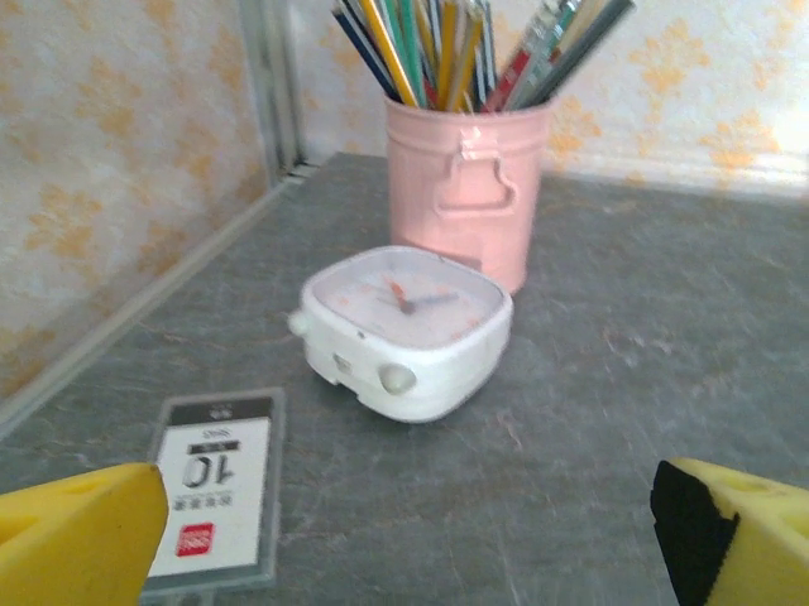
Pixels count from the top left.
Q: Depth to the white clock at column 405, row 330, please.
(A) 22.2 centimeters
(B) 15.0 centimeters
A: (A) 22.2 centimeters
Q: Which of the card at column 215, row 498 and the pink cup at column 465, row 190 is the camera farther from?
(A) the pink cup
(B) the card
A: (A) the pink cup
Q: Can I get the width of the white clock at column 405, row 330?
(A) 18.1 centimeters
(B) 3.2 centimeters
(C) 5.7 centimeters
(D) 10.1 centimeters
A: (D) 10.1 centimeters
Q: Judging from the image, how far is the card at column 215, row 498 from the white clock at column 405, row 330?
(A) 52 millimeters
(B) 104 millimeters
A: (B) 104 millimeters
